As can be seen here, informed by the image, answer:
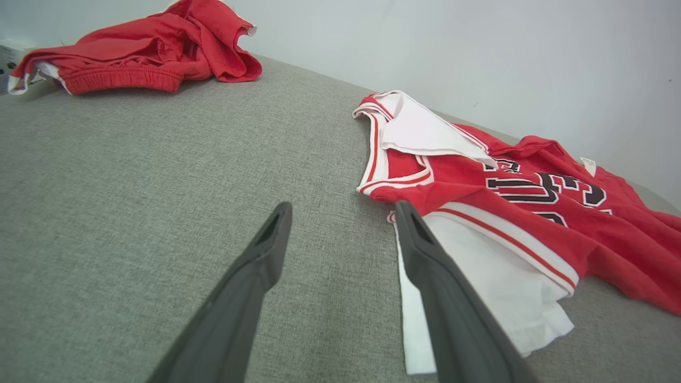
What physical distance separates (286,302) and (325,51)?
534 millimetres

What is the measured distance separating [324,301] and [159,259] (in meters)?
0.094

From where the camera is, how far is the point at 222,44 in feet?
0.968

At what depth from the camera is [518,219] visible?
17.9 cm

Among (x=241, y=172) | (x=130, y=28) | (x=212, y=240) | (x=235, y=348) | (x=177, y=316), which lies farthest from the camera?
(x=130, y=28)

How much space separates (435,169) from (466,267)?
10.0cm

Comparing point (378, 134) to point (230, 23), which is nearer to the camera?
point (378, 134)

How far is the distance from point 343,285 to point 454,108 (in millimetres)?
561

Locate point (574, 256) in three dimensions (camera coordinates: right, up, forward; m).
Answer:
(0.168, -0.051, 0.179)

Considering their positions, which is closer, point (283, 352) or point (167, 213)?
point (283, 352)

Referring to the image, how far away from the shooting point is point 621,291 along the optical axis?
20.5 centimetres

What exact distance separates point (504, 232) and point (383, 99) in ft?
0.643

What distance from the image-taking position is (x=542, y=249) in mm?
177

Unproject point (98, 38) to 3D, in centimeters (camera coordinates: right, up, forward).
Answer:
(-26.2, 16.0, 26.8)

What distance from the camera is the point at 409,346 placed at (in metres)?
0.141

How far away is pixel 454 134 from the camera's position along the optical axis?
28.7cm

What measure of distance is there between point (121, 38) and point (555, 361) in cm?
48.2

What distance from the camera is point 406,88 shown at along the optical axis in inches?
22.68

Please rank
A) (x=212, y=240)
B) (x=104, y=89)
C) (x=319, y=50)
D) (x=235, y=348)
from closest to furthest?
1. (x=235, y=348)
2. (x=212, y=240)
3. (x=104, y=89)
4. (x=319, y=50)

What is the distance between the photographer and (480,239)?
188mm

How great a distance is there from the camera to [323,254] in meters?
0.165

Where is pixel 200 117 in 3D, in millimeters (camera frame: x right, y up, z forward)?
(-121, 58, 225)

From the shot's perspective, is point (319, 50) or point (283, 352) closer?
point (283, 352)
